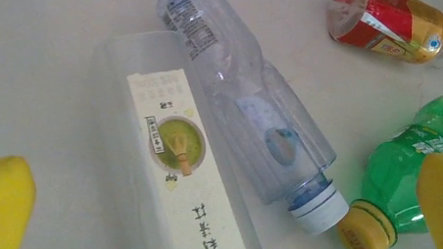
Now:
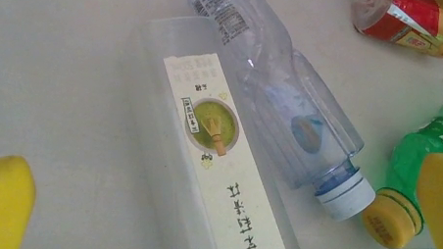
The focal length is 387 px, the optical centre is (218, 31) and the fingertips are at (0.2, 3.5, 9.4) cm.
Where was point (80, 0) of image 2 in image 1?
[46, 14]
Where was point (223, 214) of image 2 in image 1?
[188, 237]
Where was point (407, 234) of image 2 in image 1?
[381, 247]
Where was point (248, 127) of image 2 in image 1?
[216, 144]
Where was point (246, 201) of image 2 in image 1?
[212, 222]
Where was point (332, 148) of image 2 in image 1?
[304, 161]
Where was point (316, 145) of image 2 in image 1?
[290, 157]
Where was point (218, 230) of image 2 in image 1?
out of view
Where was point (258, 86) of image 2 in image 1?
[229, 99]
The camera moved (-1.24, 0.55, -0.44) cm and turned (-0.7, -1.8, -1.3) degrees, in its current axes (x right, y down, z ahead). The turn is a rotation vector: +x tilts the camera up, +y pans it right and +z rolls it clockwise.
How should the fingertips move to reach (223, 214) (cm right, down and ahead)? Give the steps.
Same point in image 1: (188, 237)
Lens distortion: small
Without the rotation = (188, 237) rotated by (0.7, 1.8, 1.3) degrees = (196, 230)
Disparity in x = 196 - 223 = -27 px
Pixels from centre = 196 - 218 = -22 px
Depth = (focal length * move right - pixels from centre * move ahead) / disparity = (387 * (-1.24) - (-22) * (-0.44)) / (-27) = (-479.88 - 9.68) / (-27) = -489.56 / (-27) = 18.1 cm
Right of the camera = (x - centre x) * depth / focal length = (223 - 218) * 18.1 / 387 = 0.2 cm
Down from the camera = (y - centre y) * depth / focal length = (214 - 31) * 18.1 / 387 = 8.6 cm
Offset = (right, down, depth) - fingertips = (0.2, 8.6, 18.1) - (0.2, 3.5, 9.4) = (0.0, 5.1, 8.7) cm
Would closing now pinch that exact spot? no
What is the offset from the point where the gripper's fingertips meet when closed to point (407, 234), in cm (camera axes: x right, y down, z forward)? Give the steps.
Same point in image 1: (381, 247)
Lens distortion: small
Without the rotation = (381, 247) rotated by (0.7, 1.8, 1.3) degrees = (389, 248)
Disparity in x = 389 - 407 = -18 px
Pixels from centre = 389 - 218 = 171 px
Depth = (focal length * move right - pixels from centre * move ahead) / disparity = (387 * (-1.24) - 171 * (-0.44)) / (-18) = (-479.88 - (-75.24)) / (-18) = -404.64 / (-18) = 22.5 cm
Right of the camera ≈ 11.2 cm
Down from the camera ≈ 12.0 cm
Offset = (right, down, depth) - fingertips = (11.2, 12.0, 22.5) - (0.2, 3.5, 9.4) = (11.0, 8.5, 13.1) cm
Would closing now pinch that exact spot? no
